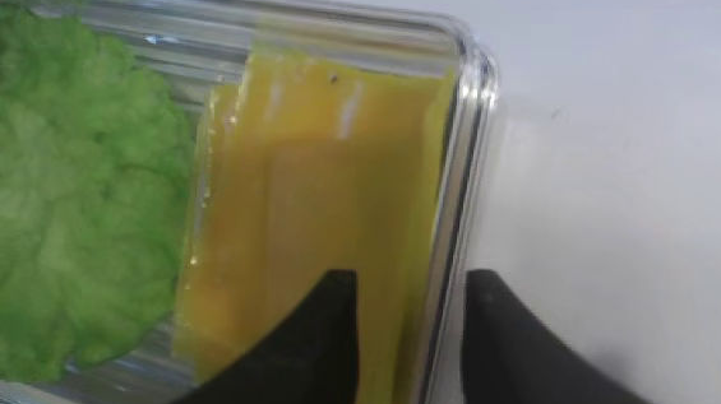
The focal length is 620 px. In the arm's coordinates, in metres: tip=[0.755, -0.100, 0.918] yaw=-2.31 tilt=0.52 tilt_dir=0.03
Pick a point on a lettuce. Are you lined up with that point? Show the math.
Lettuce: pixel (95, 137)
Spot straight below the gripper: (497, 268)
Error right in the picture ≈ -0.122 m
Error up in the picture ≈ 0.039 m
Picture right, in the arm's axes = (cos(yaw), sin(yaw)) = (cos(-2.31), sin(-2.31)) = (-0.674, -0.739)
Picture up, in the arm's axes = (-sin(yaw), cos(yaw)) = (0.739, -0.674)
Move = error right × picture right + error up × picture up = -0.122 × (-0.674, -0.739) + 0.039 × (0.739, -0.674) = (0.111, 0.064) m
New position = tip + move = (0.755, -0.100) + (0.111, 0.064) = (0.866, -0.036) m
Distance to move = √(0.111² + 0.064²) = 0.128 m
Lined up (within 0.02 m)? 0.128 ≥ 0.02, so no
